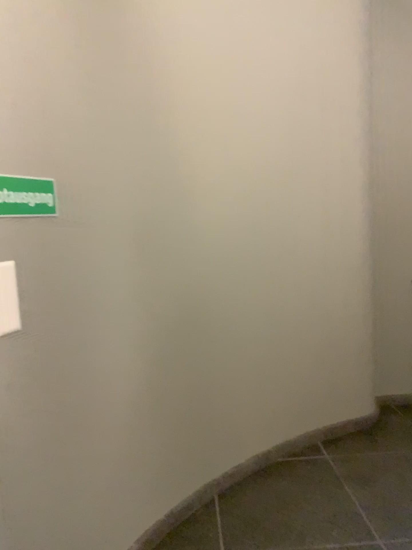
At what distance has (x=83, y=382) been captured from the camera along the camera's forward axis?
1671mm

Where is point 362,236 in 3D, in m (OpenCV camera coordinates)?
(1.04, -0.21, 3.04)

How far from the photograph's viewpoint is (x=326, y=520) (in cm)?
211

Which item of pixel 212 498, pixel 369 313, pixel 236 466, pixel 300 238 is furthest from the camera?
pixel 369 313

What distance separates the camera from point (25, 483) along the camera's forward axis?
1408mm

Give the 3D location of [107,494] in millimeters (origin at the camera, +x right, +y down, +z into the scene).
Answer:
(-380, 873, 1793)

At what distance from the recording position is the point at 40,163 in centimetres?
146

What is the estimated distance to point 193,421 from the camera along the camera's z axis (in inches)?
90.0

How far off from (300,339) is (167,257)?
1.14m

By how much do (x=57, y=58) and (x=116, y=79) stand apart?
304 mm

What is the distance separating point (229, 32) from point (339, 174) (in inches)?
42.1

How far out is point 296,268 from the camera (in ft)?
8.95

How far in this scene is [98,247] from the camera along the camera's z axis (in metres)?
1.73

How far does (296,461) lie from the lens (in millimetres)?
2619

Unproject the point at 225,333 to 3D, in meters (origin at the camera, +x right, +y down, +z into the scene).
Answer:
(0.11, 0.34, 2.42)

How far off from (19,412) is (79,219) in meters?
0.67

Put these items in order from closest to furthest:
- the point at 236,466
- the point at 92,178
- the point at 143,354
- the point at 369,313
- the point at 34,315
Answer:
the point at 34,315 < the point at 92,178 < the point at 143,354 < the point at 236,466 < the point at 369,313

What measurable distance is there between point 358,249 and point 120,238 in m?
1.76

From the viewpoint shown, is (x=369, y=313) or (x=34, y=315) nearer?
(x=34, y=315)

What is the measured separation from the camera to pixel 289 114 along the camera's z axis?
2.61 m

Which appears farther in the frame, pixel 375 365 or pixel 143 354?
pixel 375 365

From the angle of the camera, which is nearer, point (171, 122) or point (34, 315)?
point (34, 315)

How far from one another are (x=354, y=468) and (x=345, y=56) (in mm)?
2388
